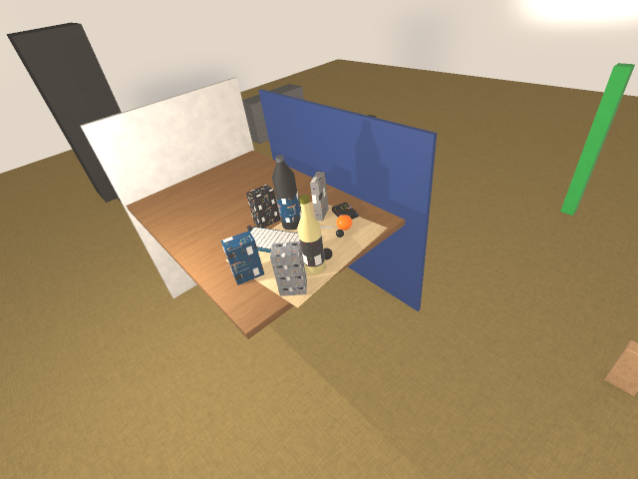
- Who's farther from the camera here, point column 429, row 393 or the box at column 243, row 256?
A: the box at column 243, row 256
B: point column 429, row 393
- B
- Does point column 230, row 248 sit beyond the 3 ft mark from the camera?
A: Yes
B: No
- A
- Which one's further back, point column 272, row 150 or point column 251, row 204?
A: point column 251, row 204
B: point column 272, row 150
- B
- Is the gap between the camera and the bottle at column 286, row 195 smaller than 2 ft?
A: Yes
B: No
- B
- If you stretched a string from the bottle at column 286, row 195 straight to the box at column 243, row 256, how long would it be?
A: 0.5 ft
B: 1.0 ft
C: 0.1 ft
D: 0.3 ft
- B
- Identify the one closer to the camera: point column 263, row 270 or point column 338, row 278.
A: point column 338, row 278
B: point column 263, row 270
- B
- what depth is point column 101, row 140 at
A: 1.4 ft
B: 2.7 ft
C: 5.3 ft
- C
